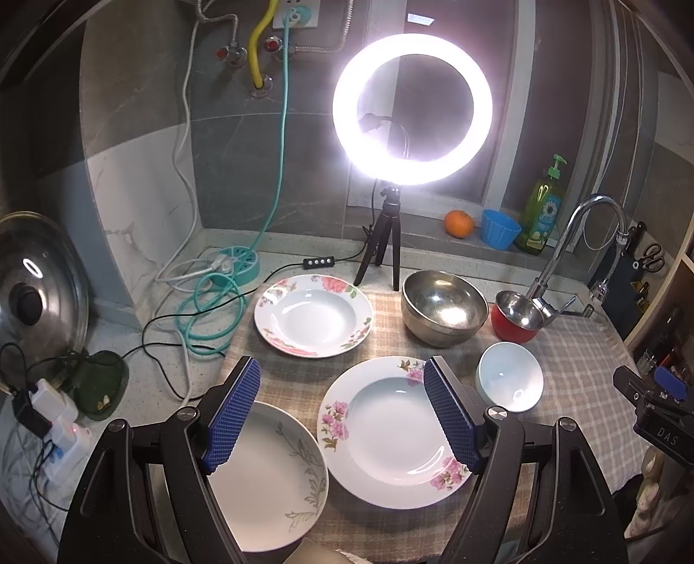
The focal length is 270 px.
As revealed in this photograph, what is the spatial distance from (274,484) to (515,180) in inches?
33.03

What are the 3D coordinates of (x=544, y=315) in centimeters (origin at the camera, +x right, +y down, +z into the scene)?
(42.8, 5.7, 44.5)

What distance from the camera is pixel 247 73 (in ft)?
1.23

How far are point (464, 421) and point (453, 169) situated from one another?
0.44 metres

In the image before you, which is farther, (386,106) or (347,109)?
(386,106)

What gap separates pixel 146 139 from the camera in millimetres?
326

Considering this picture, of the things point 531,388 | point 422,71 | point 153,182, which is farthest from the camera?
point 422,71

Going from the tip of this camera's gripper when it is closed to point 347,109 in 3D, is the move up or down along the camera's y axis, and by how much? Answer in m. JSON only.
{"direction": "up", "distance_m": 0.284}

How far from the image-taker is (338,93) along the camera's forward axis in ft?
0.96

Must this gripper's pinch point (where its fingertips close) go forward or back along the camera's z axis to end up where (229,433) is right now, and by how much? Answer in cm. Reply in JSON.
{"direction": "back", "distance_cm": 5.3}

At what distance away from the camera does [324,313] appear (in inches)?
17.23

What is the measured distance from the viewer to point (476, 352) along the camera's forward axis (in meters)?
0.40

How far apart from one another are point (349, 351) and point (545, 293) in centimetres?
62.1

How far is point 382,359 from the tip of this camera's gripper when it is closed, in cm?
23.5

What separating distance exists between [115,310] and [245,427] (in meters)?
0.36

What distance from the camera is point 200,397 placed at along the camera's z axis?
32.3 centimetres

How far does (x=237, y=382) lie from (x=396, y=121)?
1.453 feet

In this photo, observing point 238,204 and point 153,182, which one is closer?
point 153,182

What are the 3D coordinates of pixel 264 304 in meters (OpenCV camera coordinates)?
(-0.122, 0.026, 0.408)

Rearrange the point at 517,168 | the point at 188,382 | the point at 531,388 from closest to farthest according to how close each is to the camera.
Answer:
the point at 531,388 → the point at 188,382 → the point at 517,168

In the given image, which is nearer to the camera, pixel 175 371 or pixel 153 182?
pixel 175 371

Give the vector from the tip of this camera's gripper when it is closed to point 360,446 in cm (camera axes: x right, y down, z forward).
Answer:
(2.1, 14.6, 13.7)

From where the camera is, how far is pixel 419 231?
605 mm

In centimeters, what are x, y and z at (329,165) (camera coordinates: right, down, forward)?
(-2.5, -24.9, 50.2)

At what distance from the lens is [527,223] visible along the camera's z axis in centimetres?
57.1

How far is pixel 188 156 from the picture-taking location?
471mm

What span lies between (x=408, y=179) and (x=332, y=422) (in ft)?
1.25
